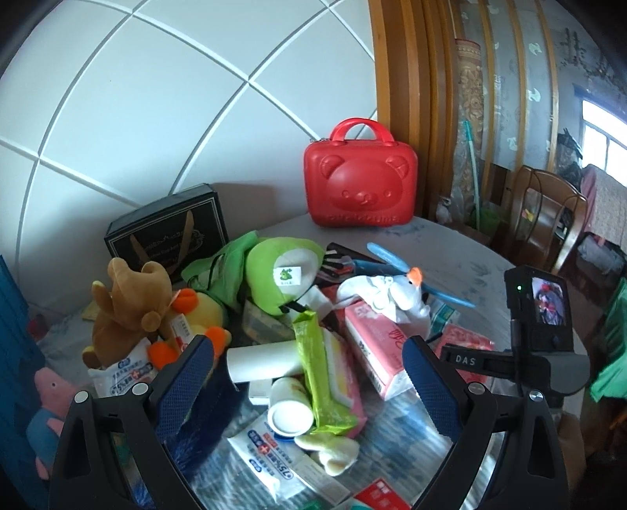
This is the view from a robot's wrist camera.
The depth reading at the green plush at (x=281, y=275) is 32 centimetres.
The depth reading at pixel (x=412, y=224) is 66 centimetres.
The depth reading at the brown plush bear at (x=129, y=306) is 24 centimetres.
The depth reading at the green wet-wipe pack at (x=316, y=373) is 23 centimetres.
